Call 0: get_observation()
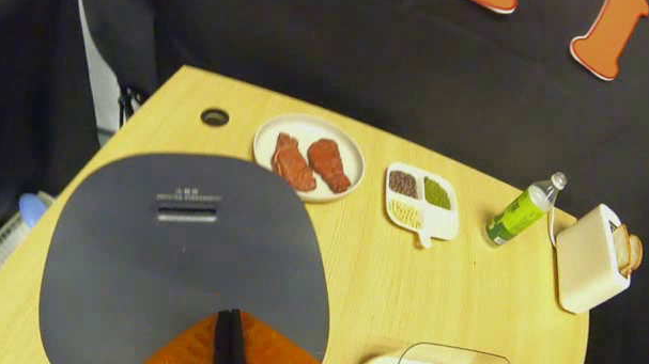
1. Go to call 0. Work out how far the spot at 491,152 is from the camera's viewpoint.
30.3 inches
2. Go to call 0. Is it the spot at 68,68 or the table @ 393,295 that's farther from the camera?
the spot at 68,68
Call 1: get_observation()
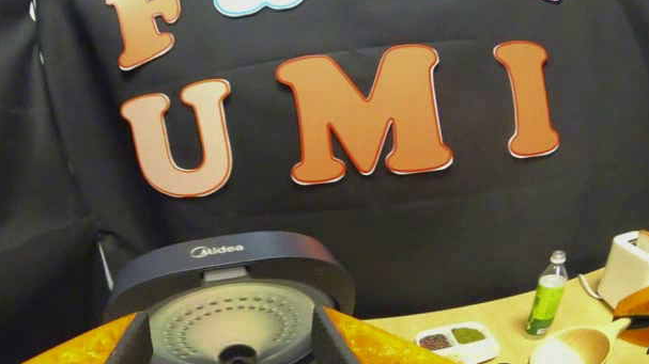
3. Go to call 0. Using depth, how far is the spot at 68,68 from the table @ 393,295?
45.1 inches
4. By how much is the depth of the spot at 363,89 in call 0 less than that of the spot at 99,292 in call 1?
6.6 inches
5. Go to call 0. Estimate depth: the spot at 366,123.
31.5 inches
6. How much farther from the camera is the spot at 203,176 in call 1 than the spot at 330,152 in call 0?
7.2 inches
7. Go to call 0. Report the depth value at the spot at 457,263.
22.3 inches
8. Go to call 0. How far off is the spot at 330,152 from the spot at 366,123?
7.4 inches
